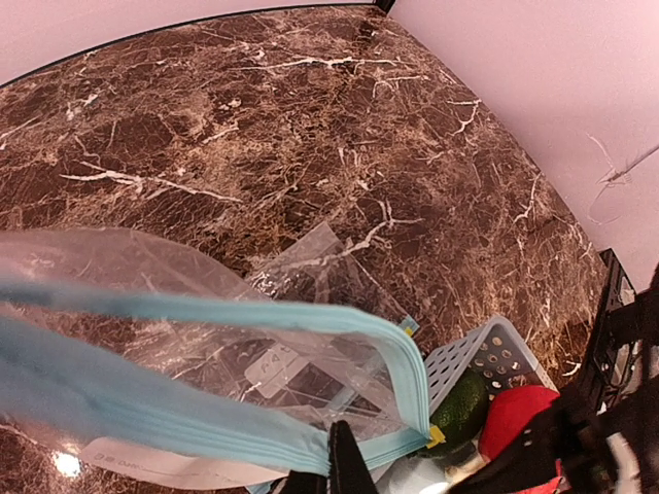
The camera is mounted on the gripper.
> How far into the scene is point (504, 90), counting from the camera?
0.589 m.
> How far into the scene is point (574, 85), counting from the camera?
0.480 m.
> How far into the scene is point (385, 223), counting from the camera?
0.354 m.
> How far into the scene is point (357, 91), counting from the camera?
0.437 m.
> How far into the scene is point (389, 33), counting from the camera?
0.562 m.
> How far into the scene is point (45, 74), counting from the camera?
0.280 m.
